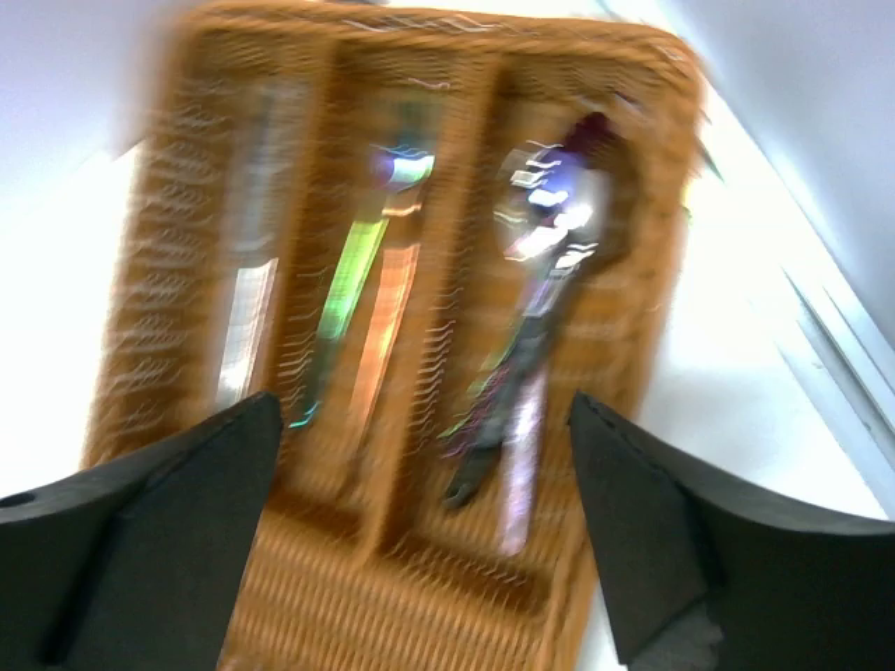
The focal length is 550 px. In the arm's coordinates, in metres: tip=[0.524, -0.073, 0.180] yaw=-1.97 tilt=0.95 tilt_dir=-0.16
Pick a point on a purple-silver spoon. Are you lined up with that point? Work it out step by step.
Purple-silver spoon: at (539, 322)
Spot straight below the gripper: (520, 382)
Error right in the picture ≈ 0.010 m
Error up in the picture ≈ 0.031 m
Picture right, in the arm's axes = (cos(yaw), sin(yaw)) = (cos(-1.97), sin(-1.97)) = (-0.389, -0.921)
Picture up, in the arm's axes = (-sin(yaw), cos(yaw)) = (0.921, -0.389)
Move = error right * picture right + error up * picture up = 0.010 * (-0.389, -0.921) + 0.031 * (0.921, -0.389) = (0.025, -0.021) m
Target = tip + move = (0.524, -0.073) + (0.025, -0.021) = (0.549, -0.094) m
Length of the move = sqrt(0.025^2 + (-0.021)^2) = 0.033 m
Lined up (within 0.02 m)? 0.033 >= 0.02, so no
